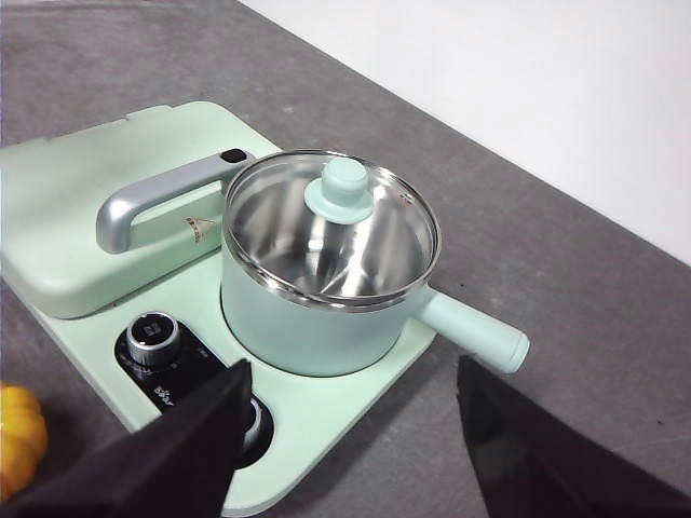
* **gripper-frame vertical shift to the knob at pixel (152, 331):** Down 10cm.
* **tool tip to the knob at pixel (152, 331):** 25cm.
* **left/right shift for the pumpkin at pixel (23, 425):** Left 20cm.
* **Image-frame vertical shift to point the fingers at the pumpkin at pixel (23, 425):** Down.
